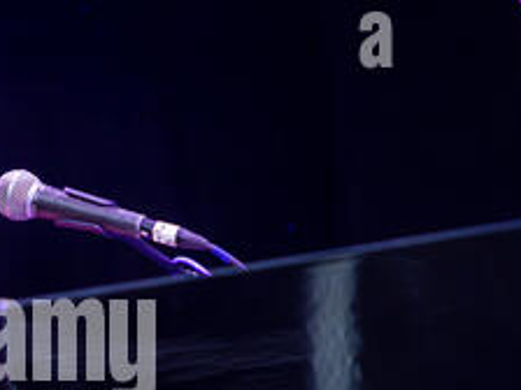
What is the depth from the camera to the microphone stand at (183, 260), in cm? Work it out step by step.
Edges: (111, 236), (244, 266)
Real size parallel to the image plane ≈ 12.6 cm
Apparent size = √((244 - 111)² + (266 - 236)²) = 136 px
Focal length ≈ 3270 px
Depth = focal length × real size / apparent size = 3270 × 12.6 / 136 = 303.0 cm
